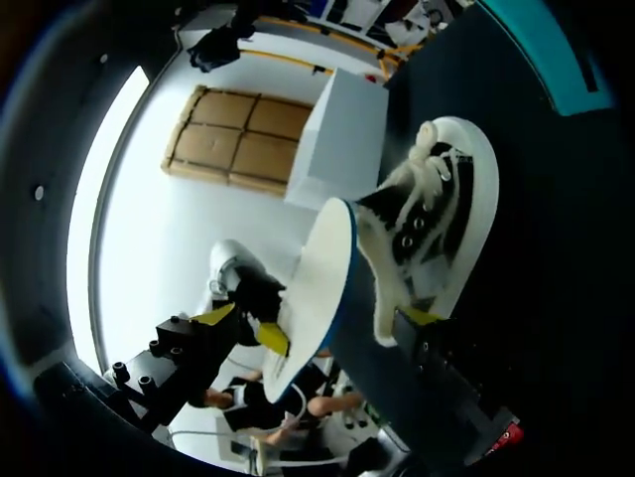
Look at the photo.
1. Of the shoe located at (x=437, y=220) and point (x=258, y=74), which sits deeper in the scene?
Point (x=258, y=74)
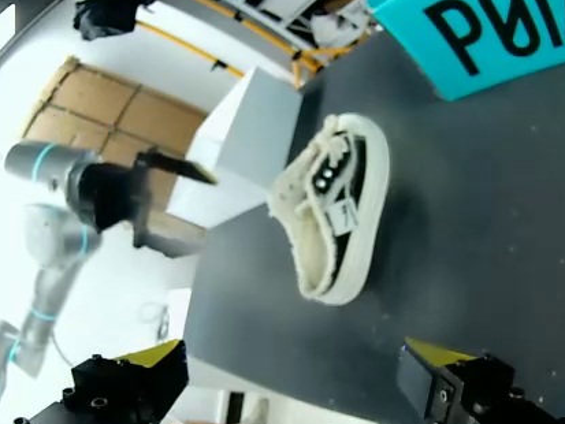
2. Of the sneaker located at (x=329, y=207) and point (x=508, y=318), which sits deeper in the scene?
The sneaker located at (x=329, y=207)
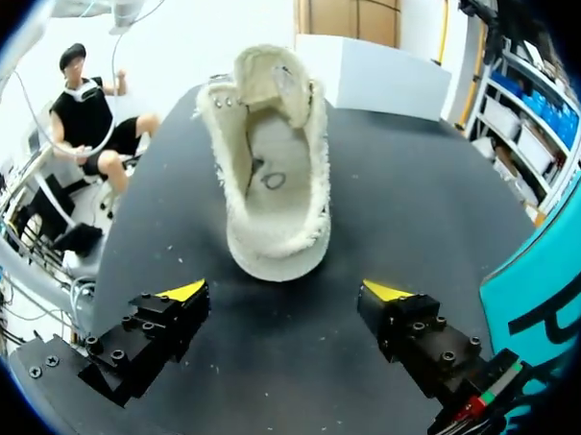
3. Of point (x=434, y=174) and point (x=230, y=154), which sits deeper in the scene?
Point (x=434, y=174)
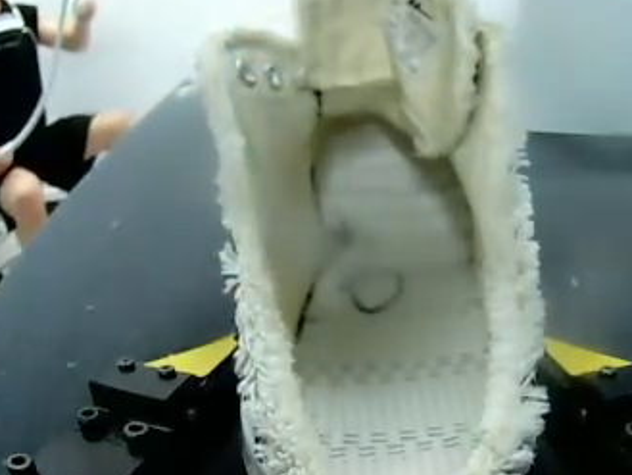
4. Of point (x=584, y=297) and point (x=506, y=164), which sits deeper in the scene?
Point (x=584, y=297)
